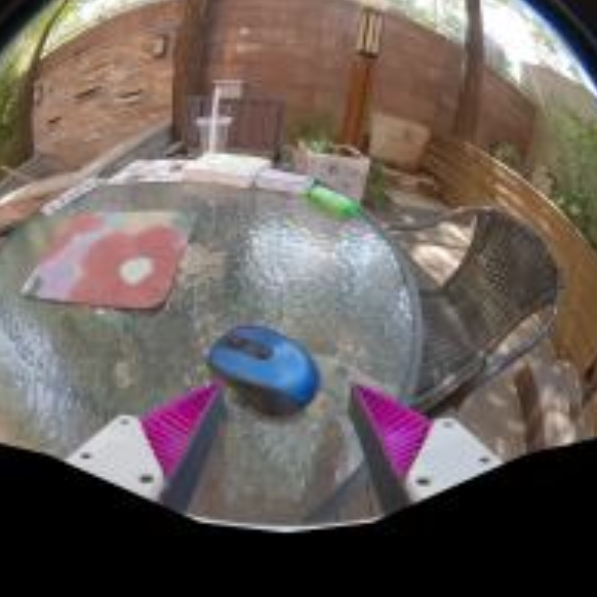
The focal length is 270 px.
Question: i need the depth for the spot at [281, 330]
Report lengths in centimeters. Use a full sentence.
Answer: The estimated depth of the spot at [281, 330] from the camera is 25.8 centimeters.

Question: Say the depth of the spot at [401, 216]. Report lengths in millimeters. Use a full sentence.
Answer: The estimated depth of the spot at [401, 216] from the camera is 2204 millimeters.

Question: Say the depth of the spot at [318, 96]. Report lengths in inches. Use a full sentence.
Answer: From the viewpoint of this photo, the spot at [318, 96] is 101.0 inches away.

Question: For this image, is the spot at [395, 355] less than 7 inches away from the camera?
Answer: No

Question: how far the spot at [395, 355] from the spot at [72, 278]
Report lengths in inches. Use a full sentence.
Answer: Going straight from the spot at [395, 355] to the spot at [72, 278] covers 15.7 inches.

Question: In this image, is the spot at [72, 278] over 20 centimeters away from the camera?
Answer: Yes

